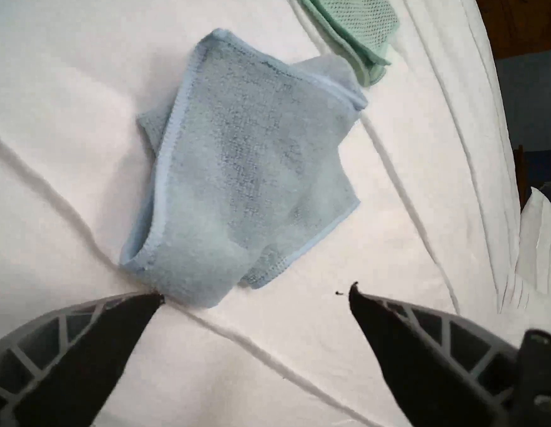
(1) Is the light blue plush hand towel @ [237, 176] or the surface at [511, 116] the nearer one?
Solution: the light blue plush hand towel @ [237, 176]
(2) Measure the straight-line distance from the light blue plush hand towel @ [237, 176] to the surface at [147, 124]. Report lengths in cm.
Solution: 5.1cm
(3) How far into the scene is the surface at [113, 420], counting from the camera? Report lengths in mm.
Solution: 127mm
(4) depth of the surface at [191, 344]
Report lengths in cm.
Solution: 15.5cm
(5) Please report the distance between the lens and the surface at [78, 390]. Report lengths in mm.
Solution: 65mm
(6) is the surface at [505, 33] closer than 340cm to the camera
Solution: yep
